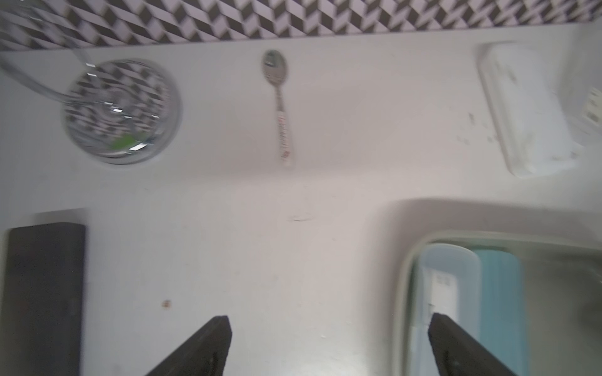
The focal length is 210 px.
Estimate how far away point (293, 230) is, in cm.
29.9
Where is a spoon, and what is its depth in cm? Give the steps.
Pixel: (274, 63)
Endpoints: (270, 50), (291, 150)
Apparent size = sqrt((291 - 270)**2 + (150 - 50)**2) = 102 px
Actual size ~ 16.8 cm
Depth = focal length * actual size / apparent size = 210 * 16.8 / 102 = 34.6 cm
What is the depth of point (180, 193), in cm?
30.2
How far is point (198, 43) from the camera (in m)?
0.354
